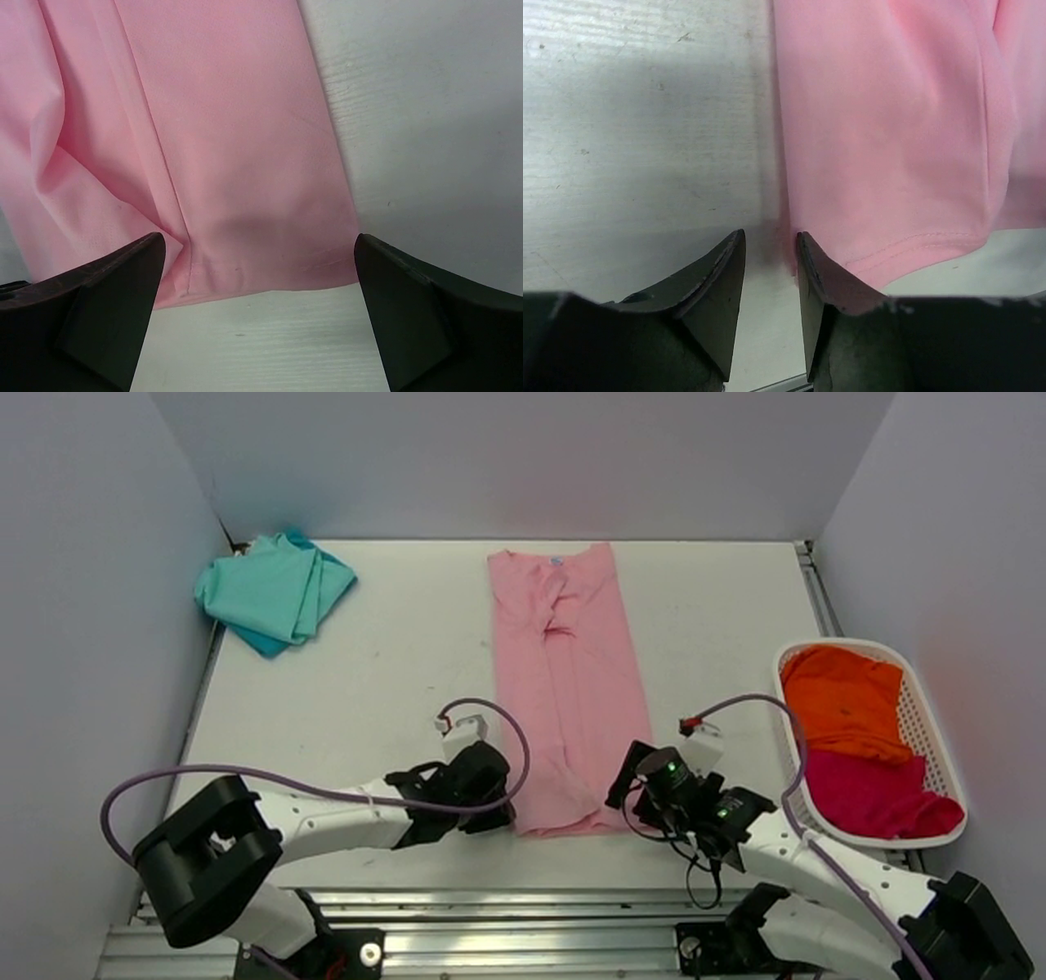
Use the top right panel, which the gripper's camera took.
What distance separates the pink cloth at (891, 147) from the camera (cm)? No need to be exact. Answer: approx. 17 cm
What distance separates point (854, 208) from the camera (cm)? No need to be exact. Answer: approx. 17 cm
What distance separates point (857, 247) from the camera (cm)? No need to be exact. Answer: approx. 18 cm
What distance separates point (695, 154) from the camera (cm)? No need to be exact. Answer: approx. 13 cm
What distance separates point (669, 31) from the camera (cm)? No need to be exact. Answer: approx. 11 cm
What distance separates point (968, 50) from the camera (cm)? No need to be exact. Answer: approx. 17 cm
